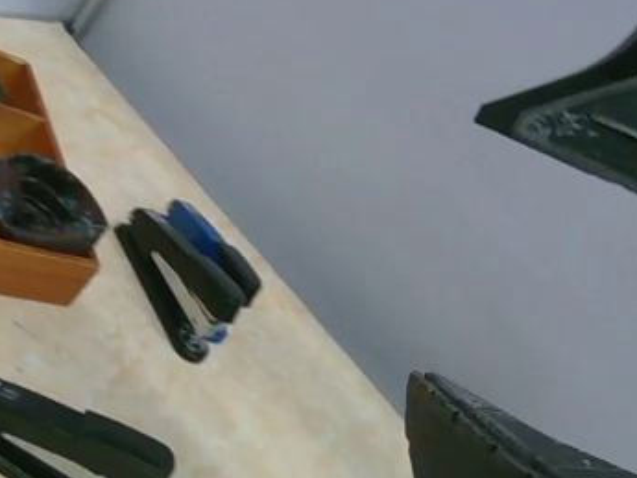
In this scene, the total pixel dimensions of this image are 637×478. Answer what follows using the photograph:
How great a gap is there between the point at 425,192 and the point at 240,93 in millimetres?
247

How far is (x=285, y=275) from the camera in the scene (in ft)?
3.18

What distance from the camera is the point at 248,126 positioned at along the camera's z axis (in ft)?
3.15

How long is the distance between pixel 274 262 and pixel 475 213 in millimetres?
241

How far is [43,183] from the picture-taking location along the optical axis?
59.2 cm

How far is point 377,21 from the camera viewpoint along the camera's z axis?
2.908 feet

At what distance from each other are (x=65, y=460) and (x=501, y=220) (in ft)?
1.76

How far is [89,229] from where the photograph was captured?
22.53 inches

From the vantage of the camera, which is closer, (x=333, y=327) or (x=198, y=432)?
(x=198, y=432)

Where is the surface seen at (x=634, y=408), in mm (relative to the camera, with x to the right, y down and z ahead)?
(309, 171, 853)

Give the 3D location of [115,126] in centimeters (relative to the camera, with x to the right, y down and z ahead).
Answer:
(-22.5, -12.5, 86.5)

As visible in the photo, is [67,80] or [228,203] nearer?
[67,80]

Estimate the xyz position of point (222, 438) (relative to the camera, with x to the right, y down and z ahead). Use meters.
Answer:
(-0.077, 0.159, 0.628)

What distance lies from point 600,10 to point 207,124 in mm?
434

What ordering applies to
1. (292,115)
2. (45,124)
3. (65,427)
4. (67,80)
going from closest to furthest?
(65,427), (45,124), (67,80), (292,115)

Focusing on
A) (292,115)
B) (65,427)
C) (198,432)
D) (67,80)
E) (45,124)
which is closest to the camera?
(65,427)

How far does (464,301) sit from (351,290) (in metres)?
0.13

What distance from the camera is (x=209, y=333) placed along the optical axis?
66.6 centimetres

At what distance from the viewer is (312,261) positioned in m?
0.95

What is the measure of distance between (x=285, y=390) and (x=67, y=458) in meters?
0.28

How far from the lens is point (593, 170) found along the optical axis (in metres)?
0.43

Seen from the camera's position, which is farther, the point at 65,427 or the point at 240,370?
the point at 240,370

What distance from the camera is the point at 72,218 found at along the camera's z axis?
59.2 centimetres
